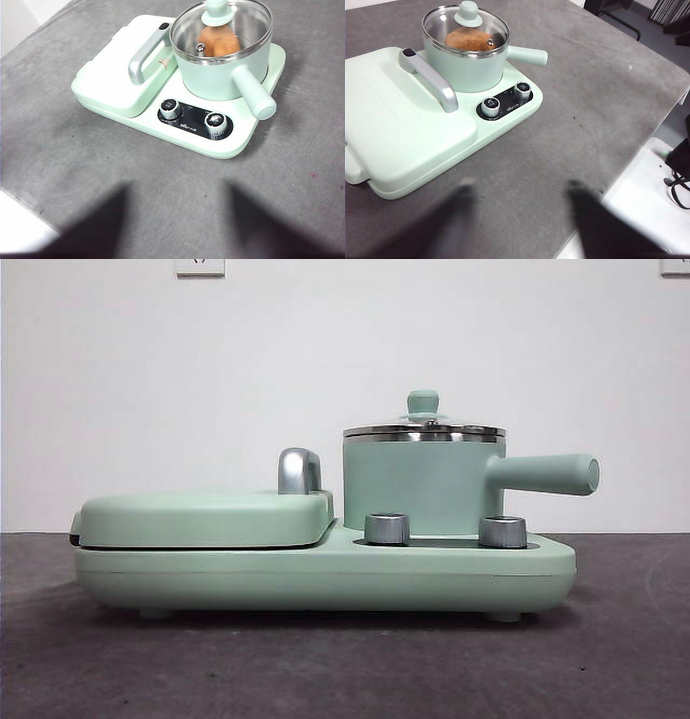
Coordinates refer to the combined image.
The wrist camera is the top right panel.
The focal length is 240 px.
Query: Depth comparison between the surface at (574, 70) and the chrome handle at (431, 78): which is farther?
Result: The more distant is the surface at (574, 70).
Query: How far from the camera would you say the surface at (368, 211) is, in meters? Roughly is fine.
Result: The surface at (368, 211) sits about 0.36 m away.
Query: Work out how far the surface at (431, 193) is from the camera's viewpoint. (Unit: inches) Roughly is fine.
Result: Approximately 16 in.
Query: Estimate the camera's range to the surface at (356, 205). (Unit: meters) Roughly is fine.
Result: 0.36 m from the camera.
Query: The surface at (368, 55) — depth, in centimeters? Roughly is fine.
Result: Around 43 cm.
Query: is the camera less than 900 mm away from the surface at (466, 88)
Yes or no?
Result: Yes.
